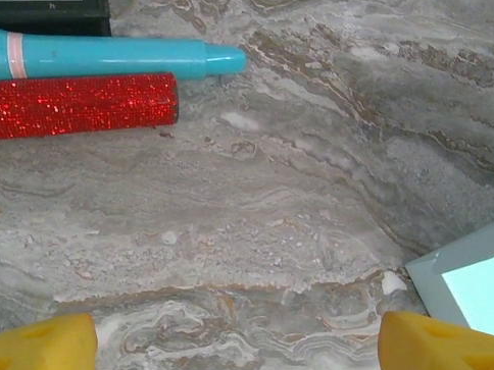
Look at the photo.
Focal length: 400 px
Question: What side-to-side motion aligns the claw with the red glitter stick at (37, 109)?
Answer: left 13.3 cm

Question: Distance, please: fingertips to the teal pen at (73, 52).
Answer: 25.8 cm

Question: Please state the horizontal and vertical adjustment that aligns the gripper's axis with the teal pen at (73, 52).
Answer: left 11.6 cm; up 3.5 cm

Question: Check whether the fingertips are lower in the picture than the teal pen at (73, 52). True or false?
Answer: true

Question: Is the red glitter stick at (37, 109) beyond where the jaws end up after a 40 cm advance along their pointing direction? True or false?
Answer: false

